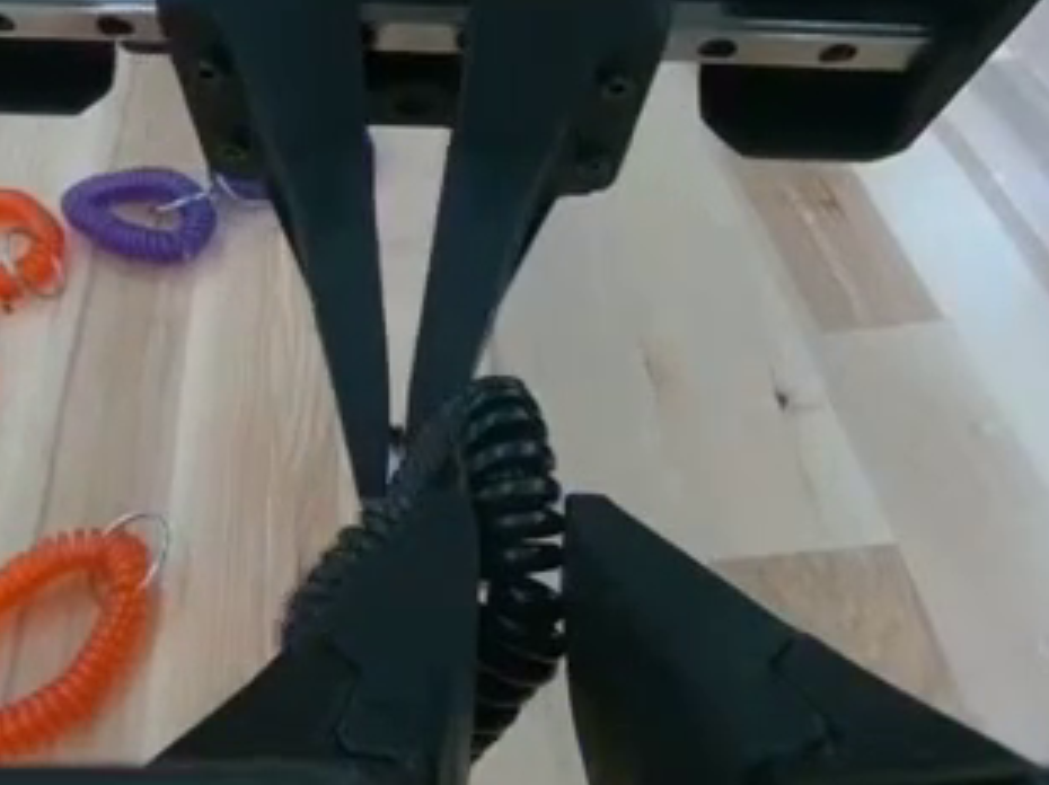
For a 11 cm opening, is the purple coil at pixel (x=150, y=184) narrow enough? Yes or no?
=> Yes.
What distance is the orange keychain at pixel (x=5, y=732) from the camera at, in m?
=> Approx. 0.241 m.
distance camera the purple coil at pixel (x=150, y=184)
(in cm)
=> Approx. 38.3 cm.
